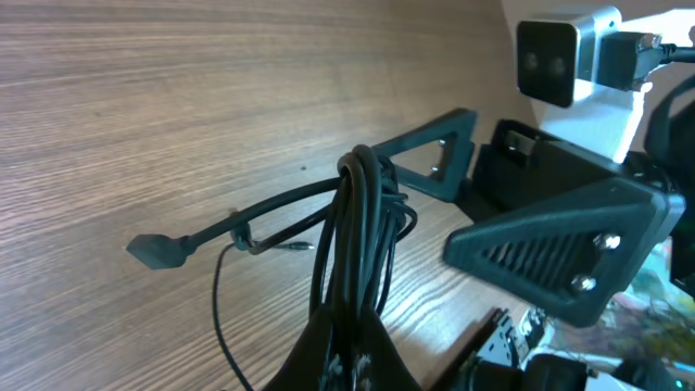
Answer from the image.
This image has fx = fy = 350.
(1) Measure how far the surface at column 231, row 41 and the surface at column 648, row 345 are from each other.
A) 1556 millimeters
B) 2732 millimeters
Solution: B
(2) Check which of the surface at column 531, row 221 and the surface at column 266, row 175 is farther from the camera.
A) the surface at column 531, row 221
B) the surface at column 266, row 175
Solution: B
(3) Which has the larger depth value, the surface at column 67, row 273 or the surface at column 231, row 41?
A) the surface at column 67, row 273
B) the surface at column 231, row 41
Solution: B
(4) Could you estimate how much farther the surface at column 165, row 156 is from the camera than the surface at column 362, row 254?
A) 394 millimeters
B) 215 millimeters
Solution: B
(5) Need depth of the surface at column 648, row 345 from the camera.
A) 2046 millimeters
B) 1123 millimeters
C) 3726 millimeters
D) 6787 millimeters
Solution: A
